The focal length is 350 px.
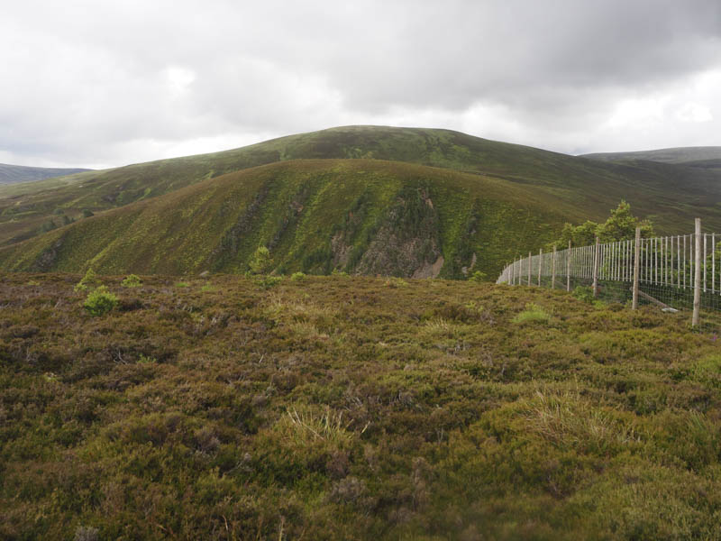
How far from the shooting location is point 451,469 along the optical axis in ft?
14.2

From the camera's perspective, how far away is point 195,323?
32.8 feet

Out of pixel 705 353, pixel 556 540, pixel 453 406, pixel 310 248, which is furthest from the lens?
pixel 310 248

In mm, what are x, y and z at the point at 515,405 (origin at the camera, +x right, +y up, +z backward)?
(2494, -2174, -5668)

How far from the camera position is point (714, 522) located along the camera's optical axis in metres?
3.19

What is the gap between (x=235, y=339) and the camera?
8.88m

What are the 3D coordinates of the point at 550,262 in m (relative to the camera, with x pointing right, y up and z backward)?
(13.57, 0.55, -25.12)

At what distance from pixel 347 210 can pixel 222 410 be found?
67.5m

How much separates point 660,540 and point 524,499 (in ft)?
3.68

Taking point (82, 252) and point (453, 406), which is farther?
point (82, 252)

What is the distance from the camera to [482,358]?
813 cm

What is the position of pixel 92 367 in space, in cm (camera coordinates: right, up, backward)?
(-515, -186, -675)

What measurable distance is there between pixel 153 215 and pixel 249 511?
87117mm

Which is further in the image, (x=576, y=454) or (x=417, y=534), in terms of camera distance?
(x=576, y=454)

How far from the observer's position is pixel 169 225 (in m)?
72.9

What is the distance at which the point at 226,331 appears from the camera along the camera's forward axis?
957 centimetres

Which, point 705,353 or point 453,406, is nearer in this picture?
point 453,406

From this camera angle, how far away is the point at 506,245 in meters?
59.1

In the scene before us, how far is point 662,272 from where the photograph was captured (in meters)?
12.2

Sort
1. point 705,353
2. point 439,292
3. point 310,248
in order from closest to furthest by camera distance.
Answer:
point 705,353 < point 439,292 < point 310,248

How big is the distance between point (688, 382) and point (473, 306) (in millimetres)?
7412

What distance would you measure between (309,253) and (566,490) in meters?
62.1

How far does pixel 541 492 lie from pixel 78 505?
15.8ft
